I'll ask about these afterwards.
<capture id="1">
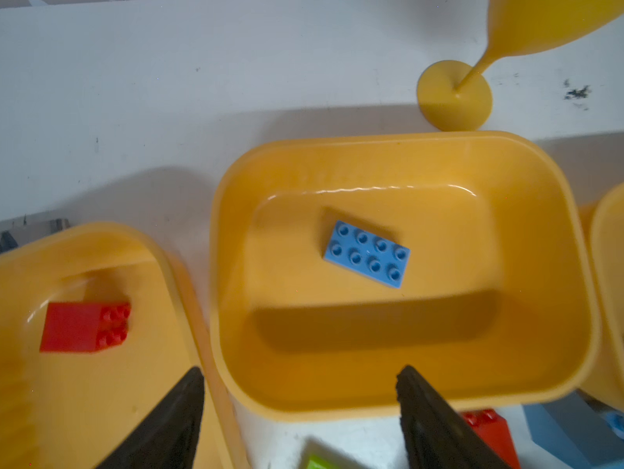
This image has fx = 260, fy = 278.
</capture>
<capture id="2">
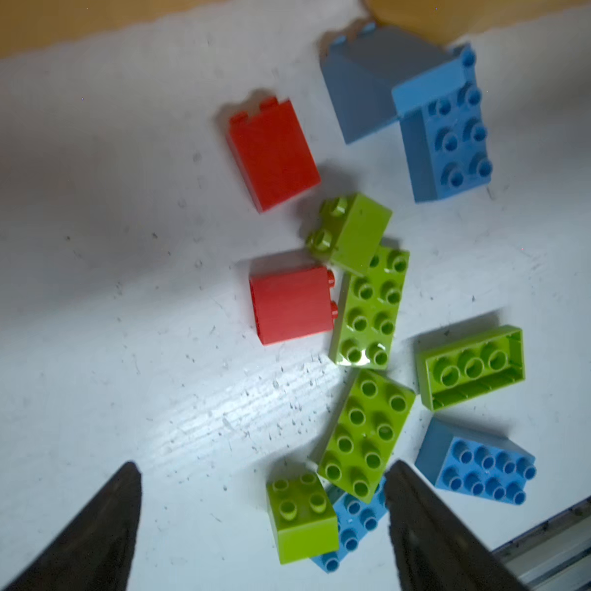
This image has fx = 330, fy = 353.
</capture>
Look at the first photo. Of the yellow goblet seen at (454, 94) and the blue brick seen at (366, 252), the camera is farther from the yellow goblet.
